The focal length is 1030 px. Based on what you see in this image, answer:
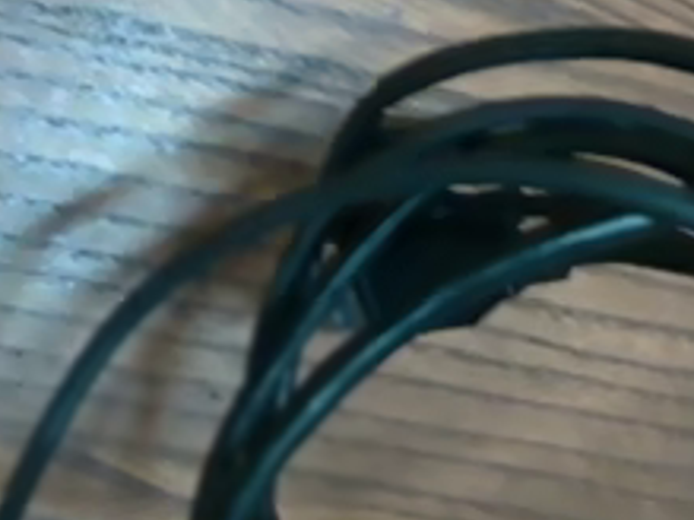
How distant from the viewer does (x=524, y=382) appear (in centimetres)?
23.5

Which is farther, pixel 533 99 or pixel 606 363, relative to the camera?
pixel 606 363

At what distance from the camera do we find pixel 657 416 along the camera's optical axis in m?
0.253

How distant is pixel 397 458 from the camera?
0.732ft

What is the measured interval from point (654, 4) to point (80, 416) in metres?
0.160

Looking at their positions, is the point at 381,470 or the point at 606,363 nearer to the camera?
the point at 381,470

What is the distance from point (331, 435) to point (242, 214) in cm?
5.0

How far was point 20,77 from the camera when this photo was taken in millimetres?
185

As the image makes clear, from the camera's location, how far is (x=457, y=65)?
218 mm

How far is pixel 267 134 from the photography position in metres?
0.206

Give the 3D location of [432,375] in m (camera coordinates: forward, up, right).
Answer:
(0.225, -0.025, 0.018)

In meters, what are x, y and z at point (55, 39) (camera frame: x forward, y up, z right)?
(0.187, 0.041, -0.054)

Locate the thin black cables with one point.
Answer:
[625, 198]

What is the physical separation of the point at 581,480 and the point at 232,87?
0.122 metres

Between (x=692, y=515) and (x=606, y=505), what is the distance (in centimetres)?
2.7

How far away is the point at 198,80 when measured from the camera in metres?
0.199

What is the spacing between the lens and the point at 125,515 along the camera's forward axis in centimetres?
19.8

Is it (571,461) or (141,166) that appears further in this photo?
(571,461)
